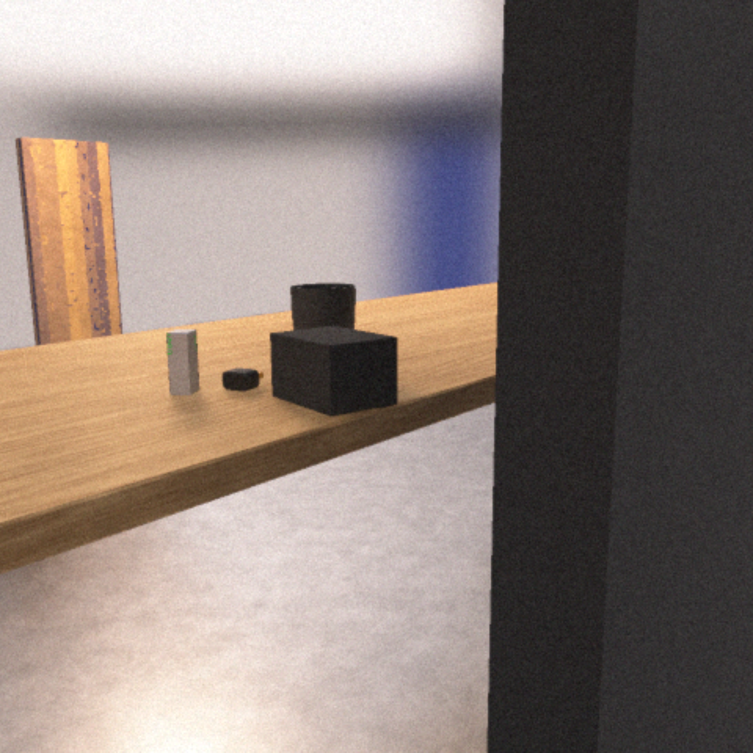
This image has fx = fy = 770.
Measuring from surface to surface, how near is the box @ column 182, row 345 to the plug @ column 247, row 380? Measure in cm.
2 centimeters
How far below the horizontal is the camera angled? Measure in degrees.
12°
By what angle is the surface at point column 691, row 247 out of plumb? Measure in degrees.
0°
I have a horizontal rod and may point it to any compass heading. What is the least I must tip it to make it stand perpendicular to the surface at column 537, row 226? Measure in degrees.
0°
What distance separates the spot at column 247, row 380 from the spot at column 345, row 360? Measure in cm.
14 centimeters
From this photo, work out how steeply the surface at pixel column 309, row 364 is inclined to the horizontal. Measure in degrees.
90°
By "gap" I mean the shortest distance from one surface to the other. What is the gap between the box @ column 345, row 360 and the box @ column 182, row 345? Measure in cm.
8 centimeters
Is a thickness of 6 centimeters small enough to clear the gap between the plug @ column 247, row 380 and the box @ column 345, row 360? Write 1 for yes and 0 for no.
0
